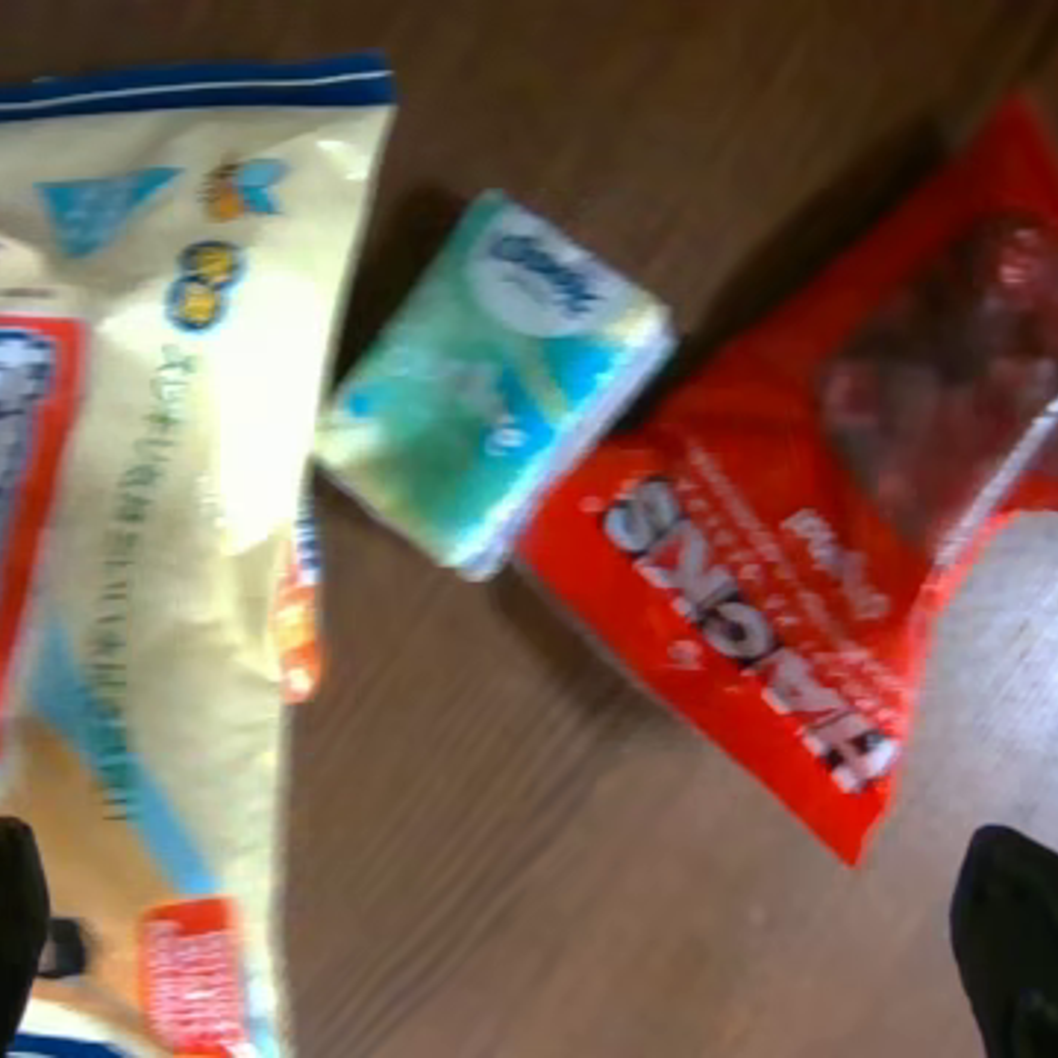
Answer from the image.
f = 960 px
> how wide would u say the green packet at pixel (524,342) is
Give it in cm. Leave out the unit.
5.2
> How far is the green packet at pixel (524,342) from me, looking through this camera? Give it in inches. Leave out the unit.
8.3
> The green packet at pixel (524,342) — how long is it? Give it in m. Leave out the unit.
0.075
